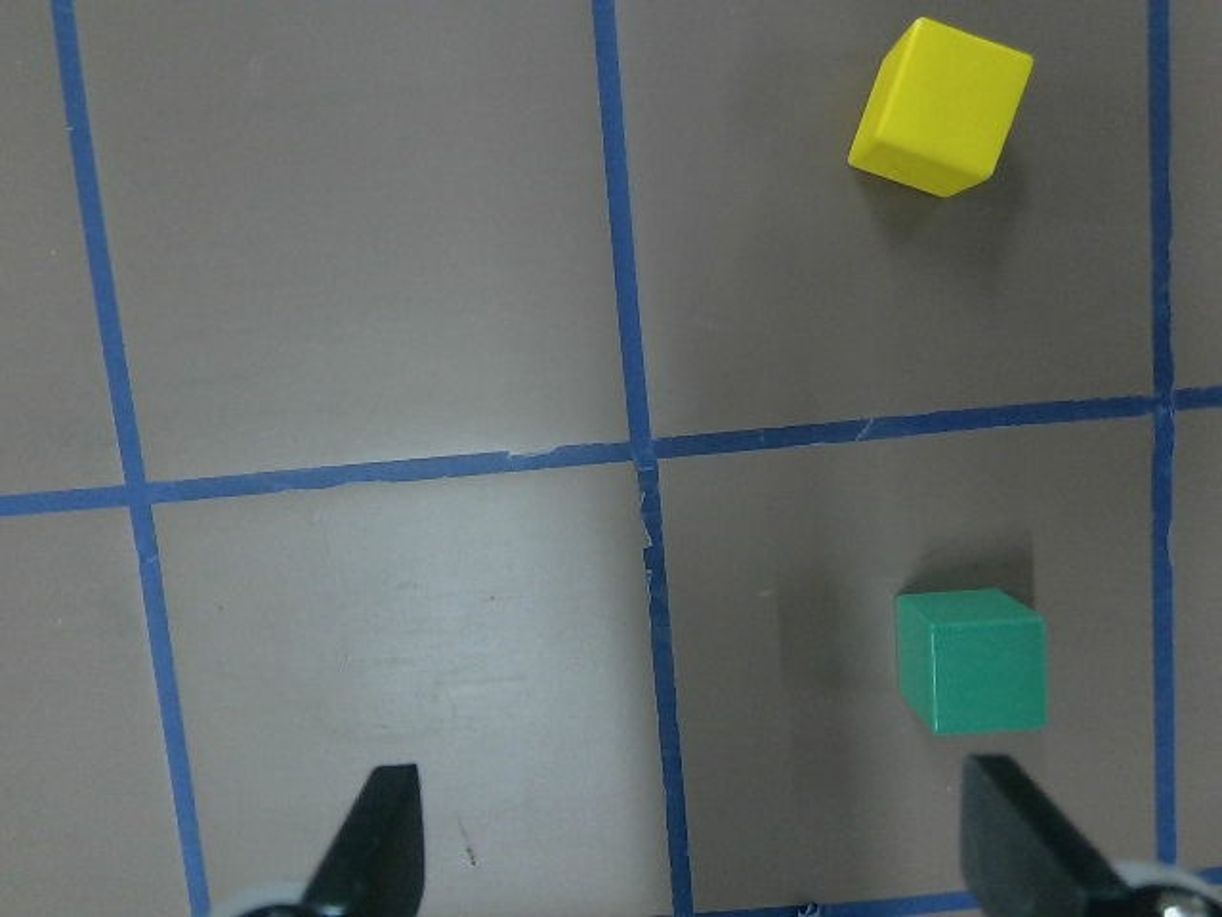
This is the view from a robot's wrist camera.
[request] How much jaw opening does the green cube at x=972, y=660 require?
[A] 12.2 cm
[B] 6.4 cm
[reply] B
